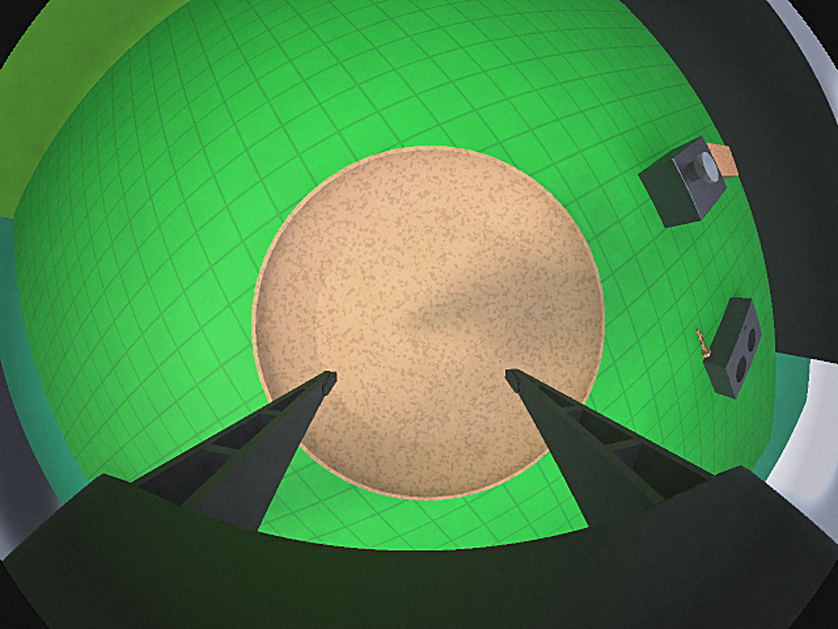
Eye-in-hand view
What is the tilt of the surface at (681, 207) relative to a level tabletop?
Around 90°
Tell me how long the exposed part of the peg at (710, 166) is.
Around 0.8 cm
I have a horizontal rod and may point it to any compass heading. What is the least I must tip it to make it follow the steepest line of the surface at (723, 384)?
Around 89°
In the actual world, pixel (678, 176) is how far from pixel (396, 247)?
Around 24.4 cm
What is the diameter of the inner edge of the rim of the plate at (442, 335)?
Around 23.1 cm
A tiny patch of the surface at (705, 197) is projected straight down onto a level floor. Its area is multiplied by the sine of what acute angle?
Around 90°
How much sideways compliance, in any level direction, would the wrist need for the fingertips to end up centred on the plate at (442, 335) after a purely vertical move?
Around 2.1 cm
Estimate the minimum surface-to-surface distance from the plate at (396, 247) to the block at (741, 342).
Around 19.2 cm
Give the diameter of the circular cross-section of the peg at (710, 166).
Around 2.9 cm
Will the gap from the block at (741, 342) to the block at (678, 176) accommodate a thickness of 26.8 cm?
No
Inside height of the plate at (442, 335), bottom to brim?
Around 2.3 cm
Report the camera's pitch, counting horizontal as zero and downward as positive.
Around 84°
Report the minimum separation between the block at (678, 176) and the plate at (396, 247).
Around 12.1 cm
